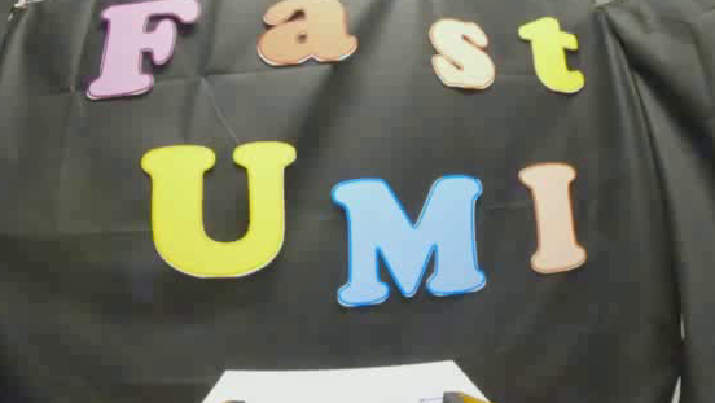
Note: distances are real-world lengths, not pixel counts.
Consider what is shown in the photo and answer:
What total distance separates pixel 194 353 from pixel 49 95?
33.23 inches

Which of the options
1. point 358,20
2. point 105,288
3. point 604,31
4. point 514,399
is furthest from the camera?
point 604,31

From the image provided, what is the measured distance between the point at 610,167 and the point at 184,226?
1178 mm

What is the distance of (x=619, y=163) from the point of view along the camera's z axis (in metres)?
1.067

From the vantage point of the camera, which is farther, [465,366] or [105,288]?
[465,366]

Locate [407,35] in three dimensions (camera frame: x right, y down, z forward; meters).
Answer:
(0.143, -0.525, 1.063)

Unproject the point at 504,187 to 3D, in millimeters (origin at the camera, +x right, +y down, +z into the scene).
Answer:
(379, -44, 1017)

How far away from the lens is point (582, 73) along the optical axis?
1.144 m

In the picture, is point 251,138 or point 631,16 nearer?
point 251,138

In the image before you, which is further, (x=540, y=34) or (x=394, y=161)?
(x=540, y=34)

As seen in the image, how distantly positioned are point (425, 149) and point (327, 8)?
53.6 centimetres

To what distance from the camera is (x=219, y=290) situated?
85.4 centimetres

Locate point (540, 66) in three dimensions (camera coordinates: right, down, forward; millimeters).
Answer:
(567, -473, 1123)

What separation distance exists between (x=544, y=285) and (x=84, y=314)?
1.126 meters

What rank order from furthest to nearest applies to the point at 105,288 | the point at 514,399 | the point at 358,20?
the point at 358,20, the point at 514,399, the point at 105,288

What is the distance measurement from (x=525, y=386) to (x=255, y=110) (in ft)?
3.466

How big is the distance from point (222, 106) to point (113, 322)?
0.633 metres

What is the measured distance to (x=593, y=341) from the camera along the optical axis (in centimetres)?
96.3

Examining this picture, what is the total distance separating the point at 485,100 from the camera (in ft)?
3.484

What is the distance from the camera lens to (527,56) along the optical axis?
1127mm

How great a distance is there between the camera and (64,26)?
0.883 m

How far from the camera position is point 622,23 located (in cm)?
112.3

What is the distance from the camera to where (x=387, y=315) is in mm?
917
